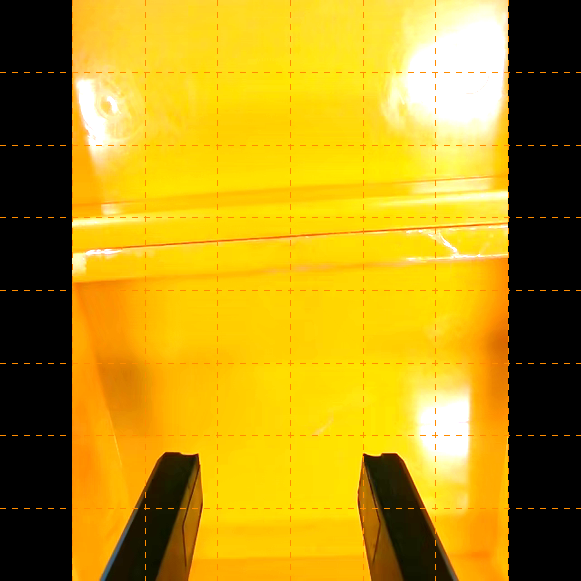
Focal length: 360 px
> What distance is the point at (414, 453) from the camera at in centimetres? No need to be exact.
28
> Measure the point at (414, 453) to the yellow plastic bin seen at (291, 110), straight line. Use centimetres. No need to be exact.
26
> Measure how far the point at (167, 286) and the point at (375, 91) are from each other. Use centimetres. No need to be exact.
18
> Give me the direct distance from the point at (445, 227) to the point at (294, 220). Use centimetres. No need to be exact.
7
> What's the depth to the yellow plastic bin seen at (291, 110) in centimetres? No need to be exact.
21
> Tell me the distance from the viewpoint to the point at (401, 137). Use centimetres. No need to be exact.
21
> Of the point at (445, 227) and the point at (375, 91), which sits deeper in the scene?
point at (375, 91)
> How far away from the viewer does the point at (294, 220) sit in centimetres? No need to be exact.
16
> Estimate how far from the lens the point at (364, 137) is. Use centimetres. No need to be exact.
21
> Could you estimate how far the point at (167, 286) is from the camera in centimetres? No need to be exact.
24
